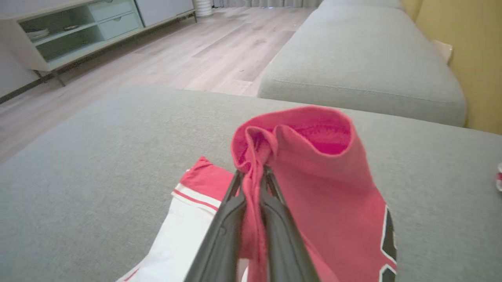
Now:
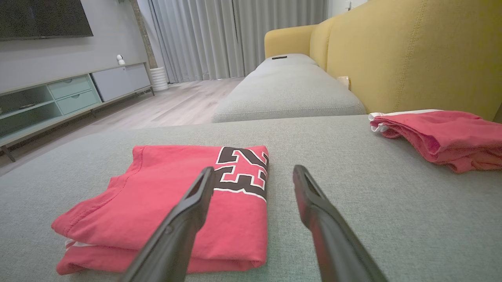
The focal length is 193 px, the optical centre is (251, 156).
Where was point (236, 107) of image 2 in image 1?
[296, 73]
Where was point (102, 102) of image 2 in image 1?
[144, 28]
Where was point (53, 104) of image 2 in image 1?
[96, 27]
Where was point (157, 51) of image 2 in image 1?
out of view
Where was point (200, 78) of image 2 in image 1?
[249, 4]
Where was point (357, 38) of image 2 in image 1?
out of view
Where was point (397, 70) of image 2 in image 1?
out of view
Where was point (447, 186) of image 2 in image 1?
out of view
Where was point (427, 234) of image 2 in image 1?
out of view
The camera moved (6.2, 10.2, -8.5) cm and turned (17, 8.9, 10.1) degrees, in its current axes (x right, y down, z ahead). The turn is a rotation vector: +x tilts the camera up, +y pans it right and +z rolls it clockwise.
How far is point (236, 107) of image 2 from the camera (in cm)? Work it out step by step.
Match in image 1: (296, 73)
Lens distortion: small
Corrected for the turn = (296, 73) rotated by (-17, -8.9, -10.1) degrees = (254, 132)
Disparity in y = 132 - 107 = 25 px
Pixels from centre = 132 - 156 = -24 px
Depth = (focal length · move down - pixels from centre · move ahead) / disparity = (193 · 10.2 - (-24) · (-8.5)) / 25 = (1968.6 - 204) / 25 = 1764.6 / 25 = 70.6 cm
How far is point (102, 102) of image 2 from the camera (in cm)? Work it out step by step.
Match in image 1: (144, 28)
Lens distortion: small
Corrected for the turn = (144, 28) rotated by (-17, -8.9, -10.1) degrees = (102, 111)
Disparity in y = 111 - 102 = 9 px, too small to triangulate
Estimated depth ≈ 214.0 cm
